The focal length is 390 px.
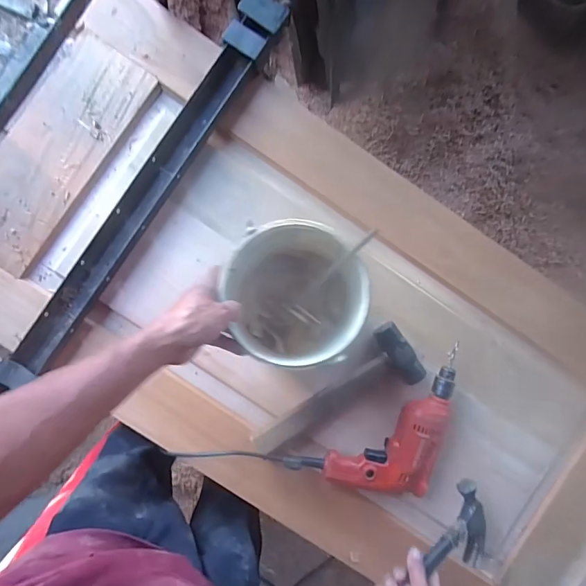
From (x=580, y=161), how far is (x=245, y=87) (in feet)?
3.008

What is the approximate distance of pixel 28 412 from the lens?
12.04 inches

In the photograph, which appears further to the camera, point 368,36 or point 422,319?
point 368,36

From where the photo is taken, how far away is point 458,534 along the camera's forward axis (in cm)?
59.7

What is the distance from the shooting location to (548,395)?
71.3cm

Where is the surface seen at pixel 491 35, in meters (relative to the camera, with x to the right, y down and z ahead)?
(0.481, -0.623, 0.949)

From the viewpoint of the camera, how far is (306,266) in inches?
24.52

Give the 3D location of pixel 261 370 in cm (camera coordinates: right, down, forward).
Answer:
(-5.5, 13.5, 68.0)

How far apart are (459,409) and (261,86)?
0.643 m

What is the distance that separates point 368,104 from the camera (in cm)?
91.6

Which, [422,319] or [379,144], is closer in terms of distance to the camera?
[422,319]

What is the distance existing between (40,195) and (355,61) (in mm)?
742

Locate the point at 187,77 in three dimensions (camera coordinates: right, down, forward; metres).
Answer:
(-0.182, -0.371, 0.673)

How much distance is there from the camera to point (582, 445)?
72.1cm

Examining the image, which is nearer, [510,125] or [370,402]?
[370,402]

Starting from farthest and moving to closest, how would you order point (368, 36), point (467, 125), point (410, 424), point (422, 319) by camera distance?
point (467, 125), point (368, 36), point (422, 319), point (410, 424)

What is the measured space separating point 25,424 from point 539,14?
143.6cm

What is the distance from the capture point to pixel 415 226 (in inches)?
27.64

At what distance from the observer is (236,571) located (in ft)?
1.957

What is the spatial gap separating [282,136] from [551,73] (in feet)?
3.194

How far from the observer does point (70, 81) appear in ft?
2.146

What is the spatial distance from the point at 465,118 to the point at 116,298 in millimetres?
898

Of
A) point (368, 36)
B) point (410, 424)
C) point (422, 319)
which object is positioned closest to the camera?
point (410, 424)
